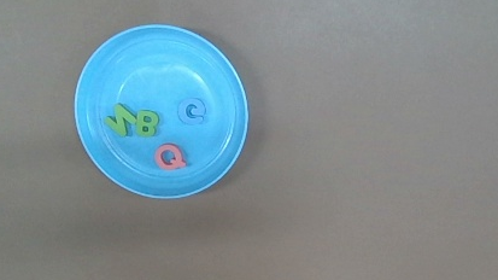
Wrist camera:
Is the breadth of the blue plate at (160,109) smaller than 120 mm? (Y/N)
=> N
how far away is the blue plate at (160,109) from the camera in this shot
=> 0.551 m
